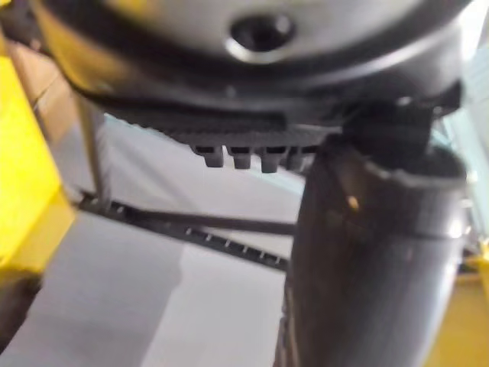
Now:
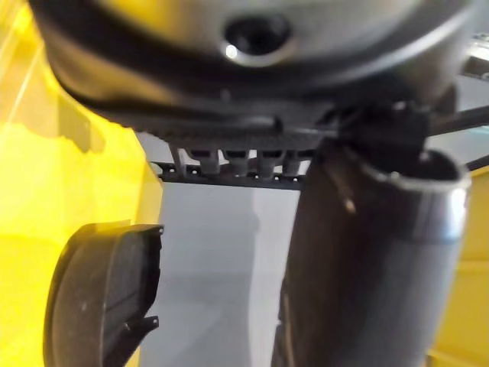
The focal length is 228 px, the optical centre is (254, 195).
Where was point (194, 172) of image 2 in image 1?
[120, 209]
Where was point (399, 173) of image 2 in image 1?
on the gripper
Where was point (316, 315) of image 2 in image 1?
on the gripper
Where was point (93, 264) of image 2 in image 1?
out of view
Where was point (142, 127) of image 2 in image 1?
on the gripper
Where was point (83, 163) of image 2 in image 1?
out of view
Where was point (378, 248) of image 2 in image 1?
on the gripper
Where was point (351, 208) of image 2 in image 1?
on the gripper
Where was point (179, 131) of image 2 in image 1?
on the gripper
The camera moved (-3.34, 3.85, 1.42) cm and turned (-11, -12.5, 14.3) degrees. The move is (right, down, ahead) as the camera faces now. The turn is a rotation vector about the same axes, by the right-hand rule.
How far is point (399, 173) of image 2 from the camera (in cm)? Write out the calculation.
In image 1: it moves with the camera, so can't triangulate
Depth ~ 4.7 cm
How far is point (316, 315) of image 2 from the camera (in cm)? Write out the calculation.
In image 1: it moves with the camera, so can't triangulate
Depth ~ 6.0 cm
